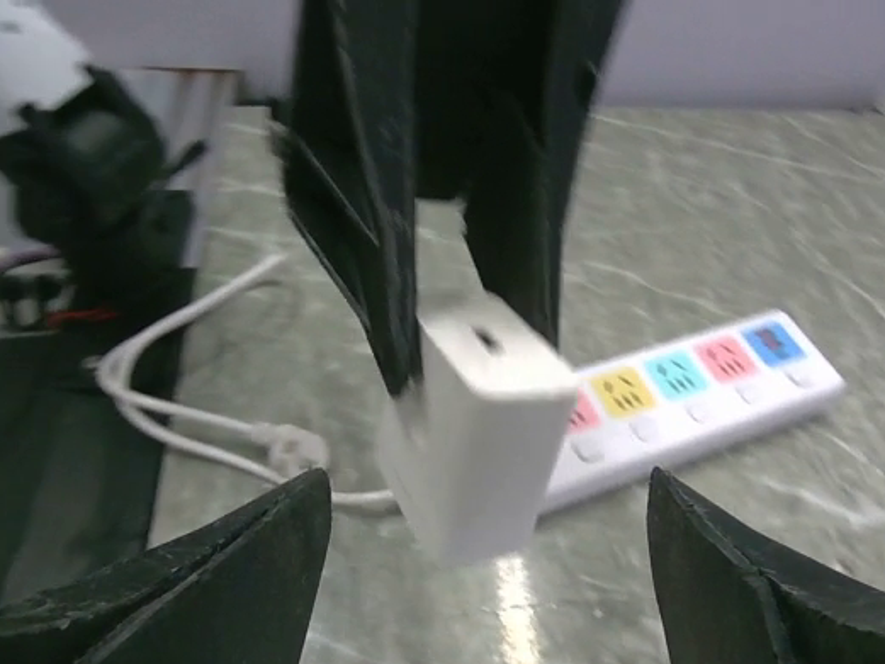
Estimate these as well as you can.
right or left: the white plastic power strip at <663, 406> position relative to gripper in the photo?

right

Looking at the white plastic power strip at <663, 406>, would the white square plug adapter at <467, 445> have to come closer to the camera or go farther from it to end up there?

farther

Is the white square plug adapter at <467, 445> to the right of the white plastic power strip at <663, 406> or to the left of it, in the image?

left

